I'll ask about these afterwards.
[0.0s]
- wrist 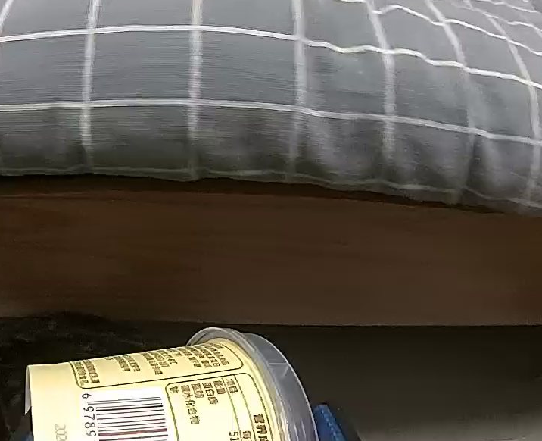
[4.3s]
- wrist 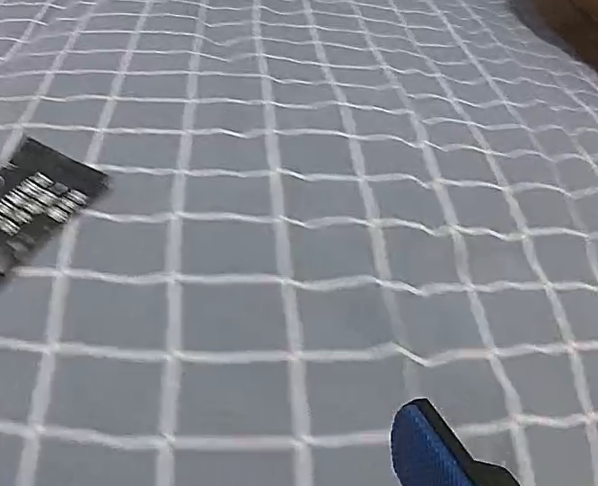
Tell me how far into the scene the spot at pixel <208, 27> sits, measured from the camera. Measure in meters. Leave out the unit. 0.44
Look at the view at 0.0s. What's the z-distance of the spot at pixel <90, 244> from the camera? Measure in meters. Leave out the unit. 0.29
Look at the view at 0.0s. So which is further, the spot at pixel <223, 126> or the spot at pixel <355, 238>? spot at pixel <355, 238>
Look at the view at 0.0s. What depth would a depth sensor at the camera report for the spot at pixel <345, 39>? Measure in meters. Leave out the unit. 0.23
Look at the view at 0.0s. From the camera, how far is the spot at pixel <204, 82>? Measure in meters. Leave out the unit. 0.21
